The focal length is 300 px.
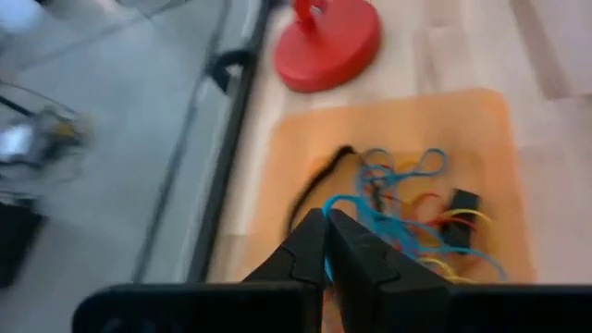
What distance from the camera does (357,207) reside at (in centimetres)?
26.3

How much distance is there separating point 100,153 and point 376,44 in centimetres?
239.7

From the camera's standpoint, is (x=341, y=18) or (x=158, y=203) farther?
(x=158, y=203)

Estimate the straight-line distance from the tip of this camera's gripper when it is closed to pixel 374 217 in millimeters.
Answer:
140

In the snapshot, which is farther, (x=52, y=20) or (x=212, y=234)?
(x=52, y=20)

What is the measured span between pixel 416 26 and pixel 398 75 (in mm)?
76

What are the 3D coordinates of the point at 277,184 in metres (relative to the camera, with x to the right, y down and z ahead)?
(-0.022, 0.016, 0.325)

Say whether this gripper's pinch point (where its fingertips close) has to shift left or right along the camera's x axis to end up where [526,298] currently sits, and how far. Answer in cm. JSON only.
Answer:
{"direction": "right", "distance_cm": 1.7}

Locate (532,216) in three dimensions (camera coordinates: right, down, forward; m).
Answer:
(0.175, 0.036, 0.222)

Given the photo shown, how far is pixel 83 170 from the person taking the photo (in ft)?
7.098

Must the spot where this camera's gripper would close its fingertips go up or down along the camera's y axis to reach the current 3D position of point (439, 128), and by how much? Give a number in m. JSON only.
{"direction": "up", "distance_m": 0.058}

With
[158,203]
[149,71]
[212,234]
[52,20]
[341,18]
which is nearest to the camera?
[212,234]

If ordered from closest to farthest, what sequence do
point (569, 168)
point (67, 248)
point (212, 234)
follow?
point (569, 168), point (212, 234), point (67, 248)

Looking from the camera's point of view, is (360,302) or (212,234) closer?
(360,302)

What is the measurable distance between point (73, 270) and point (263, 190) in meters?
1.961

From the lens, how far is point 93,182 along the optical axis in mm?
2046

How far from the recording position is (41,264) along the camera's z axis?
1863 mm

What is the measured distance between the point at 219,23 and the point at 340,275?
2622 mm

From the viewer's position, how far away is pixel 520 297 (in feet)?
0.114

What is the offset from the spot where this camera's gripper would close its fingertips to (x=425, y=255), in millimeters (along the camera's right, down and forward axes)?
(85, 45, 113)

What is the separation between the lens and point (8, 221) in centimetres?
186.8

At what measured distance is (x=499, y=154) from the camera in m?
0.252

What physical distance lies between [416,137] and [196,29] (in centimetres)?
262.0

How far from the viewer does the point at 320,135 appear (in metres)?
0.336

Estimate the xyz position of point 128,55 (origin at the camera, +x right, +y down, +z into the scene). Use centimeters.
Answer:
(-158.5, -106.2, 275.9)

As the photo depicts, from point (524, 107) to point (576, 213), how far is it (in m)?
0.099

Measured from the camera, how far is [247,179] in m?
0.350
